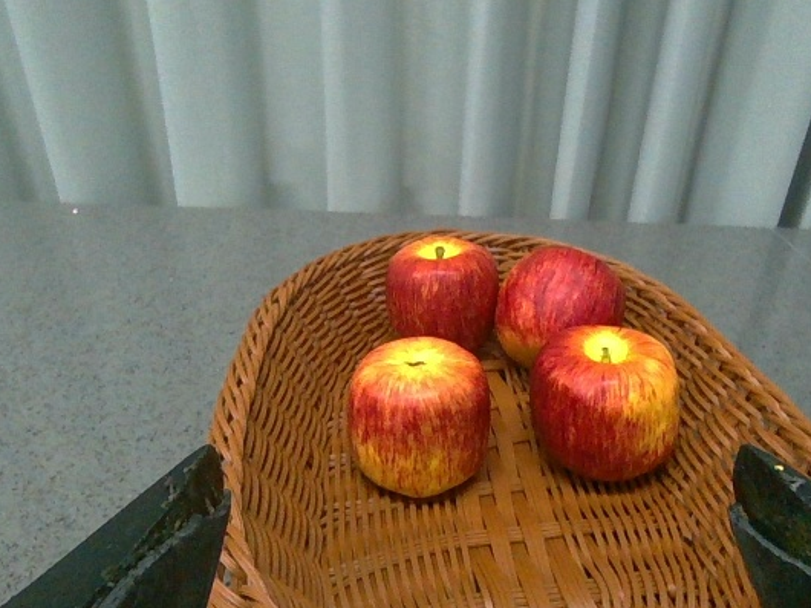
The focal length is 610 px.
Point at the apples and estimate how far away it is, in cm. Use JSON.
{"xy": [418, 414], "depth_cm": 25.0}
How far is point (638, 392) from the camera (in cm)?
25.8
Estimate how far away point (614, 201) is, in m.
0.670
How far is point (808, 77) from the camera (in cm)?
57.6
